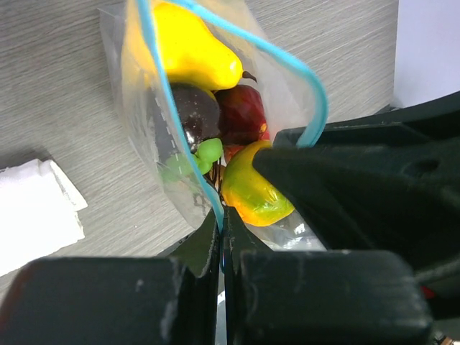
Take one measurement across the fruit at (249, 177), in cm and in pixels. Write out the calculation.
Real size: about 5.1 cm
Edge pixels: (240, 152), (266, 225)
Apparent size = sqrt((266 - 240)^2 + (225 - 152)^2) = 77 px
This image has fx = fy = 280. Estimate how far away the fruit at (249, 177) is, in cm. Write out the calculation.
Distance = focal length * real size / apparent size = 280 * 5.1 / 77 = 18.5 cm
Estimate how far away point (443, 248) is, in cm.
8.7
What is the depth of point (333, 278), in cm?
3.2
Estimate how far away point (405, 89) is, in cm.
58.6
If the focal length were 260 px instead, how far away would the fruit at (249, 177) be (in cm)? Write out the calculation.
Distance = focal length * real size / apparent size = 260 * 5.1 / 77 = 17.2 cm
